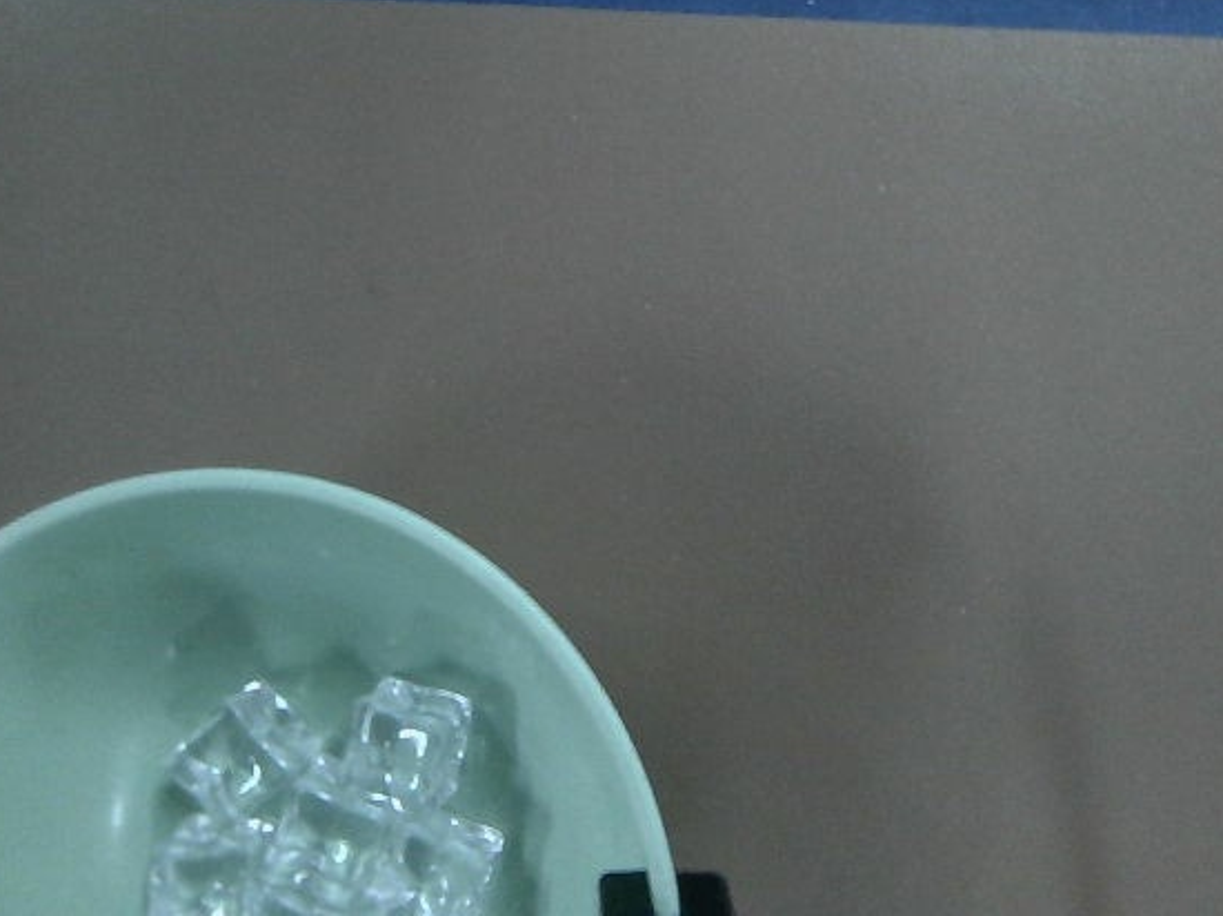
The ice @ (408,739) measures 21 millimeters across.
